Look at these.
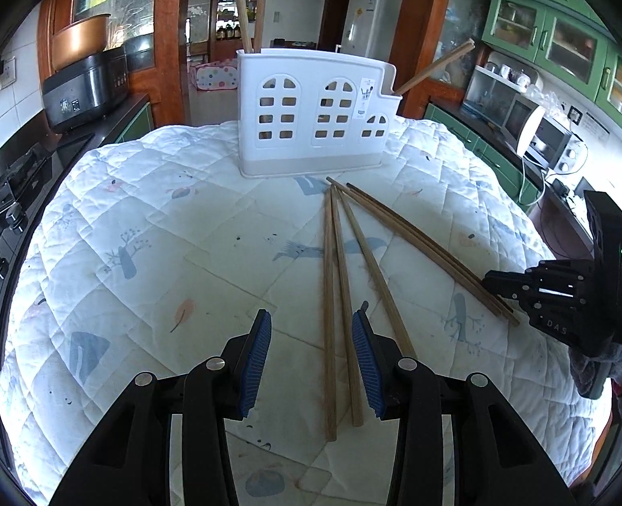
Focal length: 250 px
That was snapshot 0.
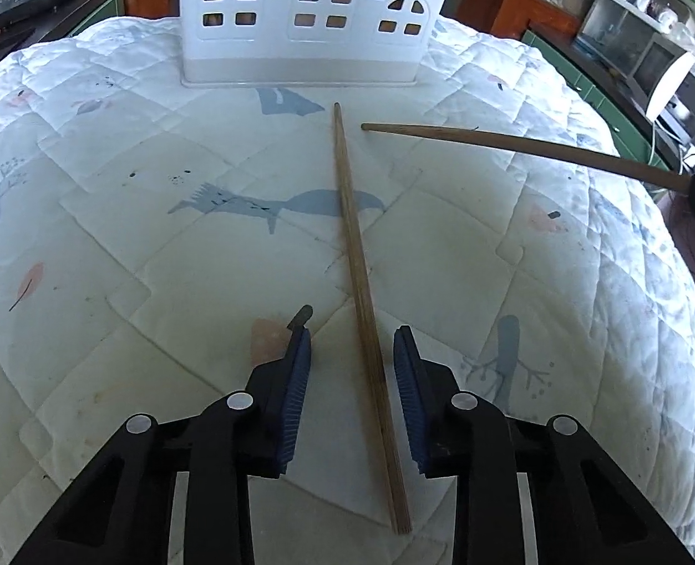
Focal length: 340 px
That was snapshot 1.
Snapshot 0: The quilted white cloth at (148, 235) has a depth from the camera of 20 centimeters.
